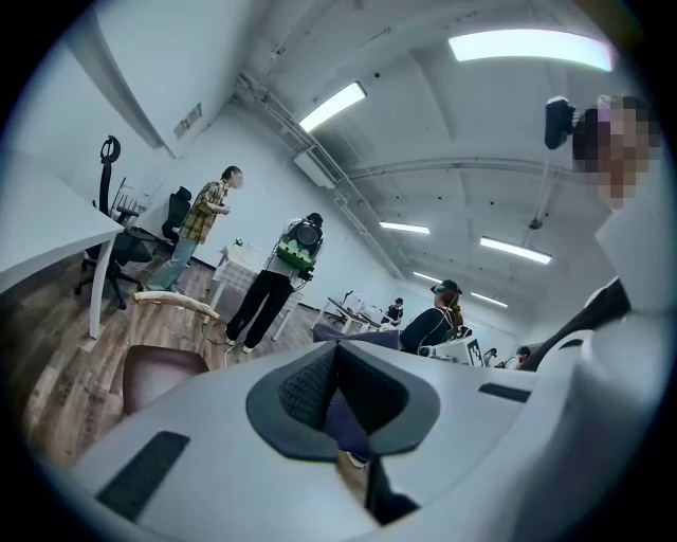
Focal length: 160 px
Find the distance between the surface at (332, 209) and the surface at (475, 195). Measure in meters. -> 3.118
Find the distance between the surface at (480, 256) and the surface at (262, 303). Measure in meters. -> 4.941
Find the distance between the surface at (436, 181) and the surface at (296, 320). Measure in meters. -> 3.791
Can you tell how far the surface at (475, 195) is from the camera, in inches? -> 84.3
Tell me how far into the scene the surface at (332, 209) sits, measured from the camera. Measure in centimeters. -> 393.7
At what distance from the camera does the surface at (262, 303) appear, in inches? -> 58.5
